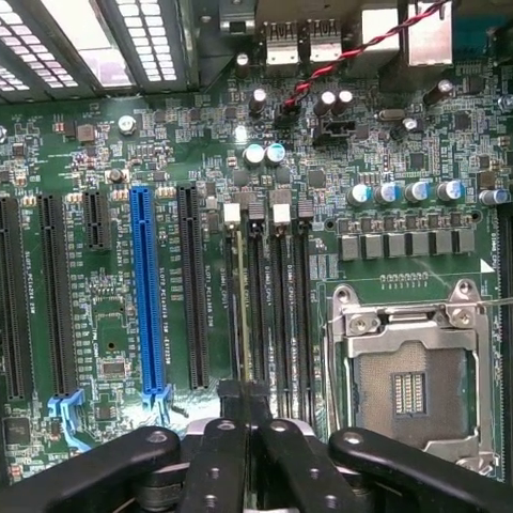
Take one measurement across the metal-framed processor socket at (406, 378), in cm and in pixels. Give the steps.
Real size ≈ 7.7 cm
Opposite edges: (327, 382), (491, 375)
Size in pixels = √((491 − 327)² + (382 − 375)²) = 164 px
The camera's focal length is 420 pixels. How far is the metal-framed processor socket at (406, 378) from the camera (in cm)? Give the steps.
Depth = focal length × real size ÷ size in pixels = 420 × 7.7 ÷ 164 = 19.7 cm
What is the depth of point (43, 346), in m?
0.195
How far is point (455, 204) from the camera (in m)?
0.192
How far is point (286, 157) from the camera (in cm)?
19.1
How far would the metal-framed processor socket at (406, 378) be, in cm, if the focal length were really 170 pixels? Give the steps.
Depth = focal length × real size ÷ size in pixels = 170 × 7.7 ÷ 164 = 8.0 cm
